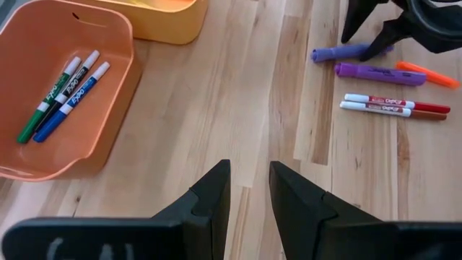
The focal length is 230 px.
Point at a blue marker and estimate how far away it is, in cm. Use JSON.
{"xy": [58, 118], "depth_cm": 30.3}
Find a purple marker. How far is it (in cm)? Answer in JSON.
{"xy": [347, 69], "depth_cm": 32.5}
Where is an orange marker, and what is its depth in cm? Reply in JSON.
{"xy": [438, 79], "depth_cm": 32.8}
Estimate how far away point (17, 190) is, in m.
0.286
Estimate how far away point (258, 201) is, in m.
0.280
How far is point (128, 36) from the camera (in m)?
0.293
